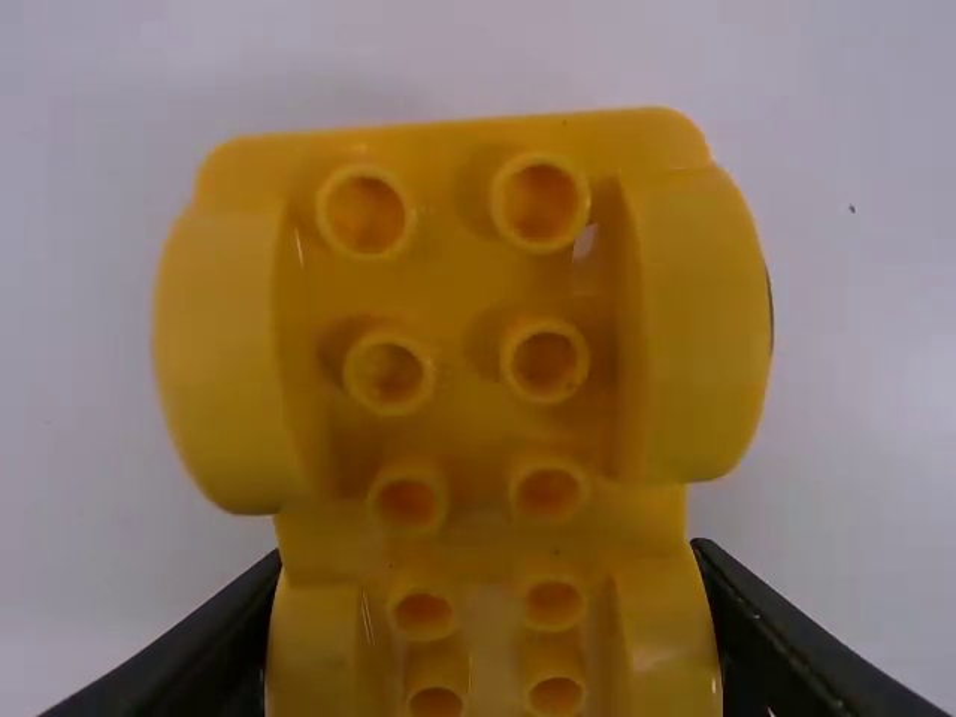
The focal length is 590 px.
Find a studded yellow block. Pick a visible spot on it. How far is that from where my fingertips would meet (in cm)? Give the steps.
Where the fingertips would meet: pixel (493, 576), depth ≈ 9.5 cm
Studded yellow block: pixel (459, 350), depth ≈ 6.6 cm
Forward = object depth - fingertip depth = 6.6 - 9.5 = -2.9 cm
Right of the fingertips ≈ -0.4 cm
Down from the fingertips ≈ -3.6 cm
Straight-line distance = √(forward² + right² + down²) = √((-2.9)² + (-0.4)² + (-3.6)²) = 4.6 cm
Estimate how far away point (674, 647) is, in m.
0.07
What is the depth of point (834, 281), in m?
0.10
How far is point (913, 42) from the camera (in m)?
0.09
